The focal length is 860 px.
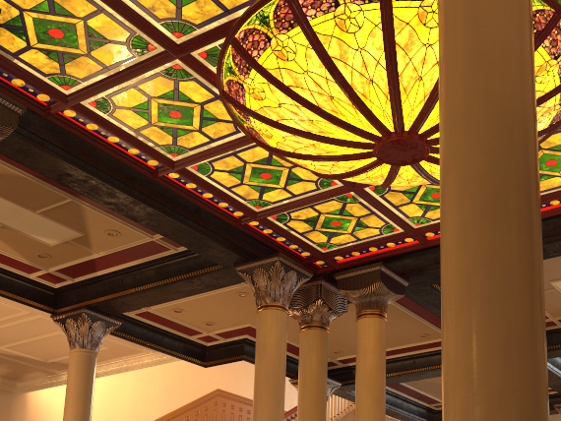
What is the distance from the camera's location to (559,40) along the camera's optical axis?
6.49 metres

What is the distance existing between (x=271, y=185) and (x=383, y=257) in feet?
6.69

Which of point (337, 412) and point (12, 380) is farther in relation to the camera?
point (337, 412)

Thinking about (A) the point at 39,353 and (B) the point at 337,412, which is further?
(B) the point at 337,412

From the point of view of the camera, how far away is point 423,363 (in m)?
13.9

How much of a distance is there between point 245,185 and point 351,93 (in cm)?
261

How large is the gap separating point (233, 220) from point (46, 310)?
3.56m

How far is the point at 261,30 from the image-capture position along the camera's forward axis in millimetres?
6628

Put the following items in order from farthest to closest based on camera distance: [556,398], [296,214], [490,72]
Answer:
1. [556,398]
2. [296,214]
3. [490,72]

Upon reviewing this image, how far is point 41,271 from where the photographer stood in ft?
37.2

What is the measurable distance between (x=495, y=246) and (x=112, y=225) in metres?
7.74

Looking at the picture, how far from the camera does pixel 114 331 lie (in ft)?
41.4

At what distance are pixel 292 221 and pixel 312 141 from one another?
2.51 metres

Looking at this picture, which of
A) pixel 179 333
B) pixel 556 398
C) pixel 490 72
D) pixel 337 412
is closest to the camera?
pixel 490 72

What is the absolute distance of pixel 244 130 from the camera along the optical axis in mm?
7930

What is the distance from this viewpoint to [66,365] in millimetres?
15574

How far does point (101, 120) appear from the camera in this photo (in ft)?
26.5

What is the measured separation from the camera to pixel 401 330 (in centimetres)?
1296

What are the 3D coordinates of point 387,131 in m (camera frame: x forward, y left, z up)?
(6.92, -0.82, 0.61)

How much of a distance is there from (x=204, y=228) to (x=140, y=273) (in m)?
1.95

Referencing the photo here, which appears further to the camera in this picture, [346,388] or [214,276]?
[346,388]

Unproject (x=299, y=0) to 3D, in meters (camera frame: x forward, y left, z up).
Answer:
(6.35, -0.12, 1.40)

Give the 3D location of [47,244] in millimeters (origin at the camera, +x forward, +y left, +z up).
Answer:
(10563, 2713, -432)
